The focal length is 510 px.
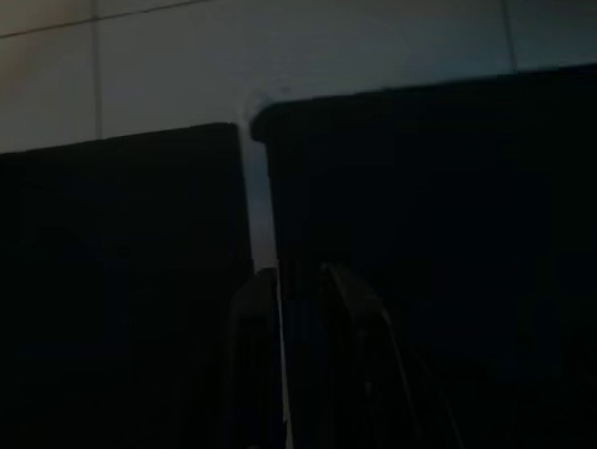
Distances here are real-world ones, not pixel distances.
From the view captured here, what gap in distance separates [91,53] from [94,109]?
9.5 centimetres

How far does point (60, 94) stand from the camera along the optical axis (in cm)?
79.8

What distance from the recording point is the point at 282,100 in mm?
756

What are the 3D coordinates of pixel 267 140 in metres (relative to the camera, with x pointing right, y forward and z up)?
(-0.046, 0.741, 0.120)

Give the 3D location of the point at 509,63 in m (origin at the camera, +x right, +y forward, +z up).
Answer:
(0.299, 0.749, 0.229)

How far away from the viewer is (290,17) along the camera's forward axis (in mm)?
782

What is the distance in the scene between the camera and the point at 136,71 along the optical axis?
2.595 ft

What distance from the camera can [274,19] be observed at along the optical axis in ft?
2.569

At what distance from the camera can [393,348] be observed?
7.9 centimetres

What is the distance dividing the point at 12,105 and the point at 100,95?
152mm

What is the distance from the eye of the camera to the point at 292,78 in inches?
29.99

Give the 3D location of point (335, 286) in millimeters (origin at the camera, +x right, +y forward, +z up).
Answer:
(7, 97, -12)

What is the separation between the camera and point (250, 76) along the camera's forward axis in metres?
0.769

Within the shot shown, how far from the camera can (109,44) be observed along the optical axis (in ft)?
2.634
